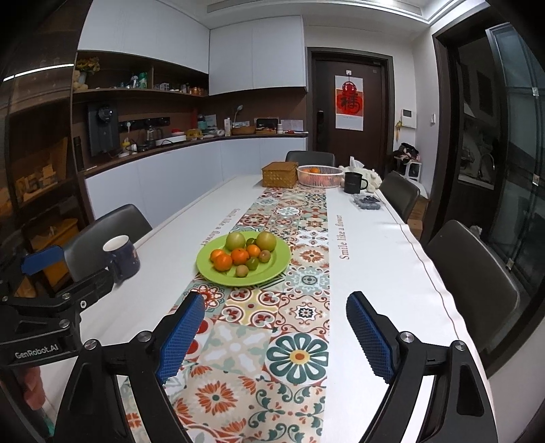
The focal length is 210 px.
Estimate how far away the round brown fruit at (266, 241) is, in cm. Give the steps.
True size ≈ 4.8 cm
Edge pixels: (256, 240), (276, 242)
Size in the image = √((276 − 256)² + (242 − 240)²) = 20 px
Depth = focal length × true size / size in the image = 210 × 4.8 / 20 = 50.4 cm
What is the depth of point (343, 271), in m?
0.449
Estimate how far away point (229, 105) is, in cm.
206.2
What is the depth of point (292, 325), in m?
0.326
